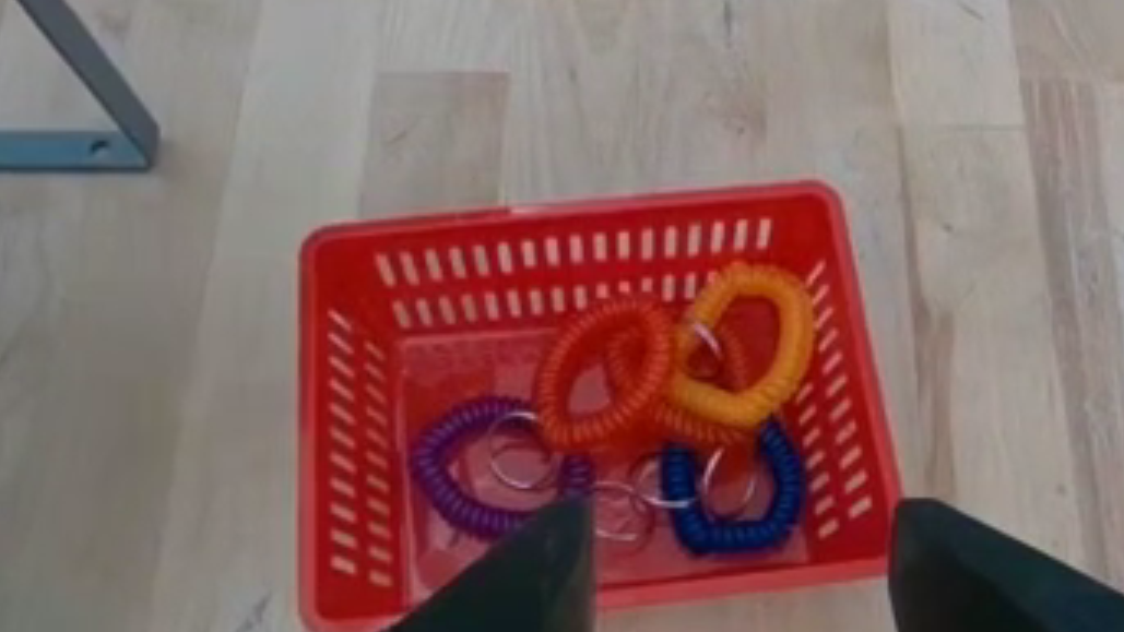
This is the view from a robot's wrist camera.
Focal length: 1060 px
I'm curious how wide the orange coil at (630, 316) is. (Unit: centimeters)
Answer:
About 4.1 centimeters
